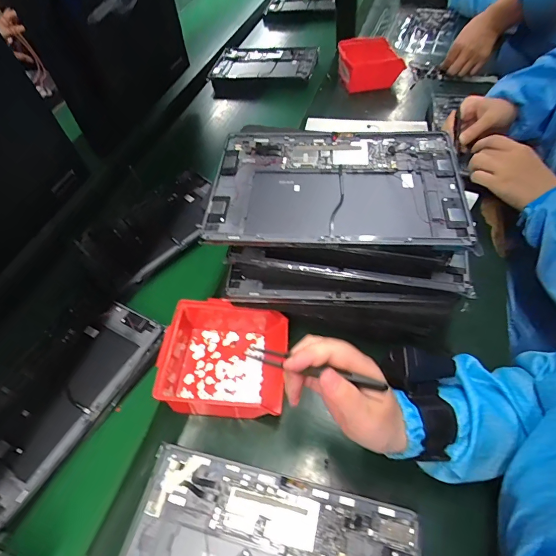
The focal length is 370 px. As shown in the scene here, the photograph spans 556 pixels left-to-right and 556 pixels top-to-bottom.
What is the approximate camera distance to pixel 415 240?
0.334 m

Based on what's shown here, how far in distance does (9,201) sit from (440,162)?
57.7cm

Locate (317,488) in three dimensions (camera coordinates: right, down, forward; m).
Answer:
(0.039, 0.205, 0.357)

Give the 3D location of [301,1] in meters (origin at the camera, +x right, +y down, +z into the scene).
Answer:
(0.076, -0.899, 1.192)

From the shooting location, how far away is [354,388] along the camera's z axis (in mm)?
278

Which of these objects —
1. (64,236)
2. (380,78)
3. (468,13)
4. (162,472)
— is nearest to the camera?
(162,472)

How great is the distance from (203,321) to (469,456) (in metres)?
0.330

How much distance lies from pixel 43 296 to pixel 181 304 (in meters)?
0.231

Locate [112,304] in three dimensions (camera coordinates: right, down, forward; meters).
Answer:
(-0.230, 0.037, 0.508)

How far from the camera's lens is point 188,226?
1.973 feet

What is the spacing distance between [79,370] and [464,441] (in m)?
0.433

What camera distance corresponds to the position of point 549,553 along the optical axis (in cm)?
22.9

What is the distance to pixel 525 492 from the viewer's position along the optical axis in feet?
0.893

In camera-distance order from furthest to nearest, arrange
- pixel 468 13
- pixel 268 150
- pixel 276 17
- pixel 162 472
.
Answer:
pixel 276 17, pixel 468 13, pixel 268 150, pixel 162 472

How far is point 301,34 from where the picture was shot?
1064 millimetres

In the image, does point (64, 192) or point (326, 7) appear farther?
point (326, 7)

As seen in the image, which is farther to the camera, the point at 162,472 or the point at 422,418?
the point at 162,472

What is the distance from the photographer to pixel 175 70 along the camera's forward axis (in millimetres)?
761

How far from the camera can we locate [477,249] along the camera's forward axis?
0.322m

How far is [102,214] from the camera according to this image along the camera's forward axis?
2.061 feet

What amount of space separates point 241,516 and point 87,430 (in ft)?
0.653

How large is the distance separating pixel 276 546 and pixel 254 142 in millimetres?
415

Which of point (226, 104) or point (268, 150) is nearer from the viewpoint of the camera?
point (268, 150)
